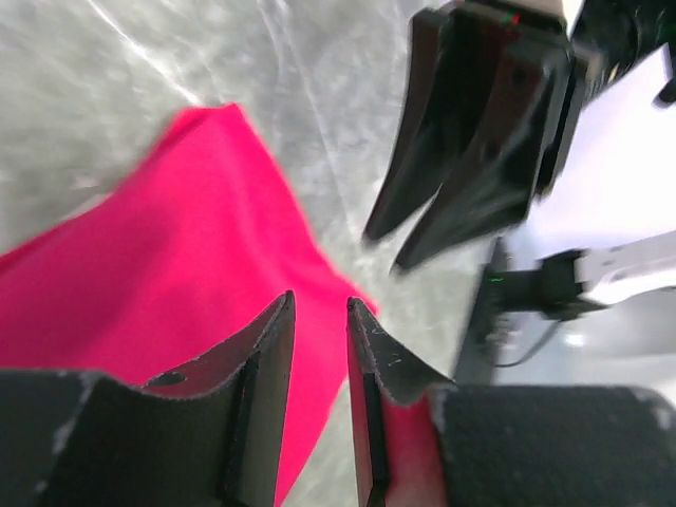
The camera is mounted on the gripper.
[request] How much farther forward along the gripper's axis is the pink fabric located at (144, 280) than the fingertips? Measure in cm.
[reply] Around 4.2cm to go.
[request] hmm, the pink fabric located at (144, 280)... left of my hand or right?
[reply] That's left.
